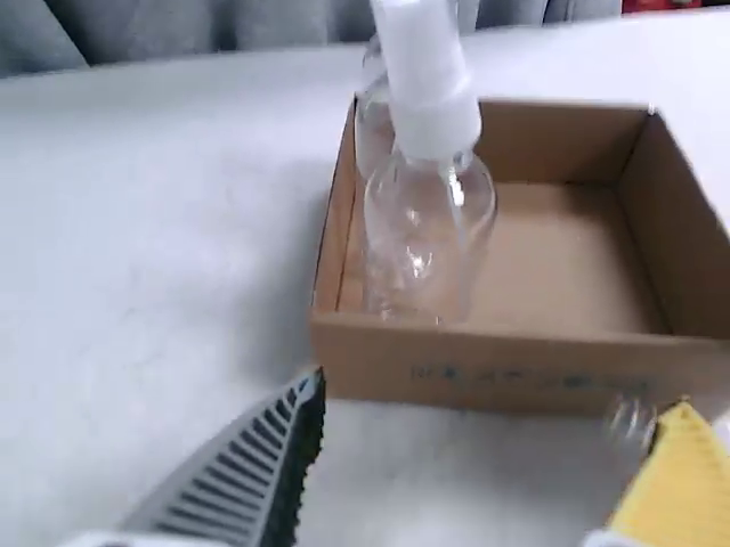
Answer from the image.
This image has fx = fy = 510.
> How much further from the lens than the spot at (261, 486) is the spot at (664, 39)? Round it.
35 centimeters behind.
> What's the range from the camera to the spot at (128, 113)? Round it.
35 centimeters.
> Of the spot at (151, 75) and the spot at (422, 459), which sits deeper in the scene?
I'd go with the spot at (151, 75).
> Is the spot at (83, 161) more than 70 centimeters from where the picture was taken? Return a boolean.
False
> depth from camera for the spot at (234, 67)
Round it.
Roughly 39 centimeters from the viewpoint.
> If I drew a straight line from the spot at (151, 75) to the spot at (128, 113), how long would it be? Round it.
The distance is about 5 centimeters.
